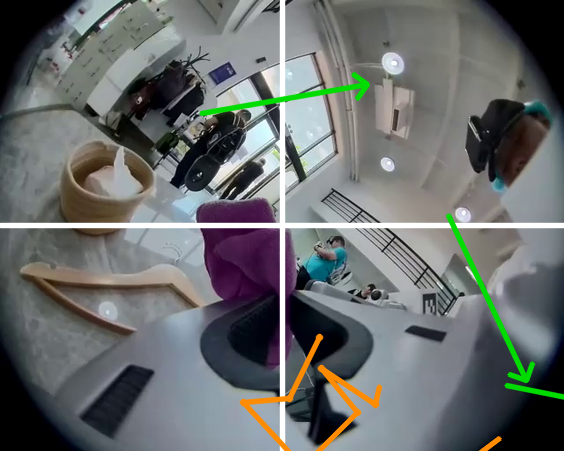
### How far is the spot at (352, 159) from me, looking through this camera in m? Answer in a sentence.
I'd estimate 4.73 m.

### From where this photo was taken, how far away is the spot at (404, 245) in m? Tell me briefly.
3.55 m or so.

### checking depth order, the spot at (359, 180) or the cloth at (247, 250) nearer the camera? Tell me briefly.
Closer: the cloth at (247, 250)

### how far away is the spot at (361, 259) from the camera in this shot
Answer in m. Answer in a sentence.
It's roughly 4.26 m from the lens.

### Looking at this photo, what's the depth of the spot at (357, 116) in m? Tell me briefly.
About 3.20 m.

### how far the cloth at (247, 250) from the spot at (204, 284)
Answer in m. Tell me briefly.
Around 0.31 m, point to point.

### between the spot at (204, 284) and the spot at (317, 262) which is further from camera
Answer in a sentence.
The spot at (317, 262), it's more distant.

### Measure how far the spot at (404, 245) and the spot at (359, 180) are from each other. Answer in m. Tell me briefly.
approx 3.32 m

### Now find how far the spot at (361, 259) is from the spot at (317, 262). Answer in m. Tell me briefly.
roughly 3.43 m

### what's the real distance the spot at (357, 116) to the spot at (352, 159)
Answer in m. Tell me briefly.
About 1.78 m.

